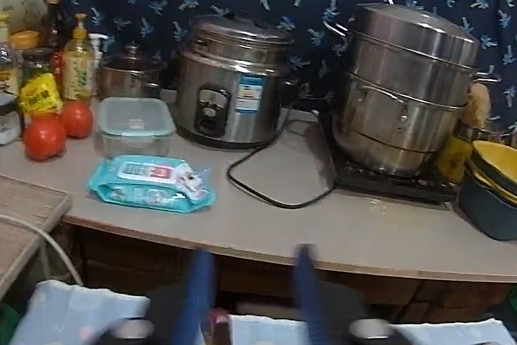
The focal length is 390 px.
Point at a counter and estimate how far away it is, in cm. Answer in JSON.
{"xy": [345, 225], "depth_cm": 65.6}
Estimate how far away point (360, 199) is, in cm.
74.6
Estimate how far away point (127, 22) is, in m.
1.039
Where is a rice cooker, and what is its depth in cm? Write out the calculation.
Pixel: (235, 90)
Edge pixels: (221, 148), (241, 20)
Size in the image = √((241 - 221)² + (148 - 20)²) = 130 px
True size ≈ 27.2 cm
Distance = focal length · true size / size in the image = 390 · 27.2 / 130 = 81.6 cm
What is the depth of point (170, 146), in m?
0.803
